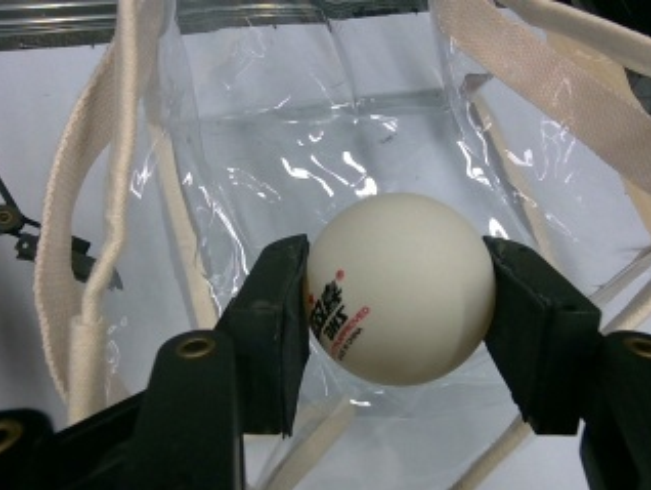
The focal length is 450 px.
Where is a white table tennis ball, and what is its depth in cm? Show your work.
Pixel: (398, 261)
Endpoints: (308, 289), (494, 289)
Span in the image = 494 - 308 = 186 px
Physical span: about 3.6 cm
Depth = focal length * physical span / span in the image = 450 * 3.6 / 186 = 8.7 cm
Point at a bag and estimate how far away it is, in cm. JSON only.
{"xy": [283, 113], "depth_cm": 31.6}
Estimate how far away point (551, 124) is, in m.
0.37
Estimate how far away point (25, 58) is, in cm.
28.6
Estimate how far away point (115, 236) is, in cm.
9.9
